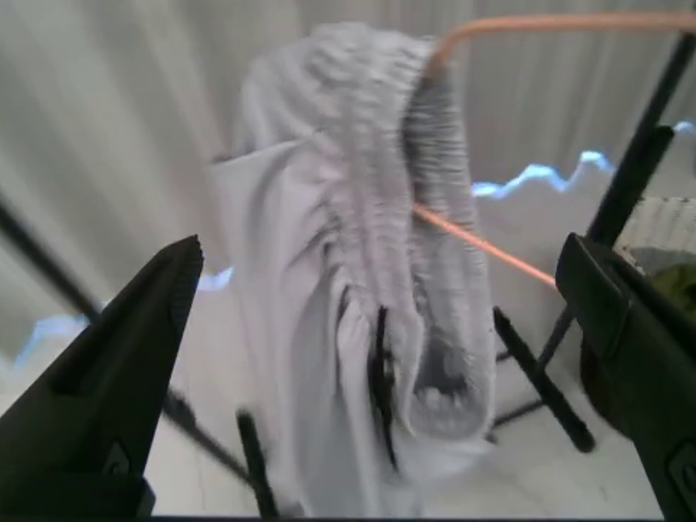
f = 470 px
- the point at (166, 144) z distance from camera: 109.3 cm
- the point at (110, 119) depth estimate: 100.9 cm
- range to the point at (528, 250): 141.4 cm
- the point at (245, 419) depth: 113.8 cm
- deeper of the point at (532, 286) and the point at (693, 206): the point at (532, 286)
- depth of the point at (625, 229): 97.8 cm
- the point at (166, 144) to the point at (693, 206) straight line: 112.7 cm
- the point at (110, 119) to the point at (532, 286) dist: 116.4 cm
